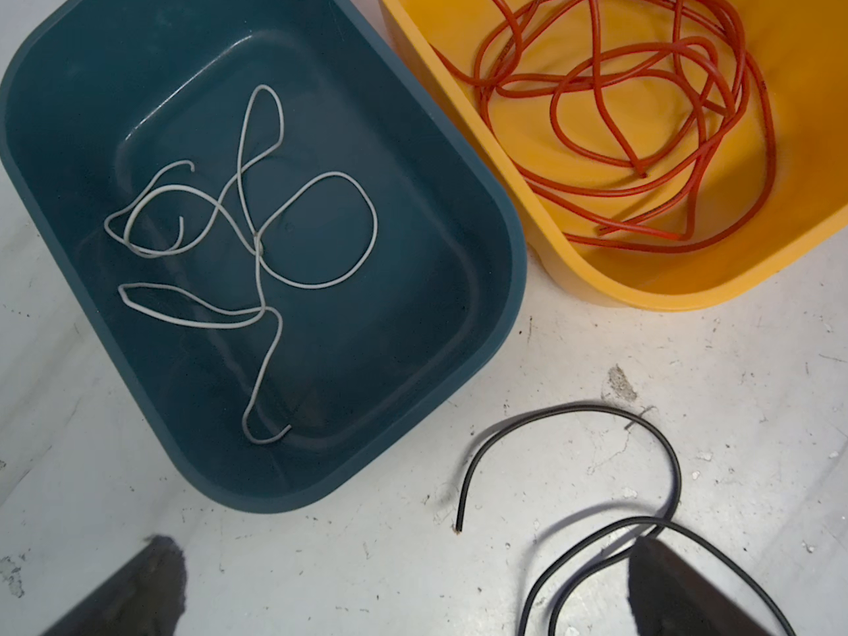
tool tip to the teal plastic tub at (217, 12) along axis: 229 millimetres
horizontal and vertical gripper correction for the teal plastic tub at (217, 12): 102 millimetres left, then 116 millimetres up
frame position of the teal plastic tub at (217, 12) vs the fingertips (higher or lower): higher
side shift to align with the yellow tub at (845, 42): 188 millimetres right
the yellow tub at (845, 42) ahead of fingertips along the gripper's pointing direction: 152 millimetres
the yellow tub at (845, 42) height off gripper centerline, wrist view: 99 millimetres up
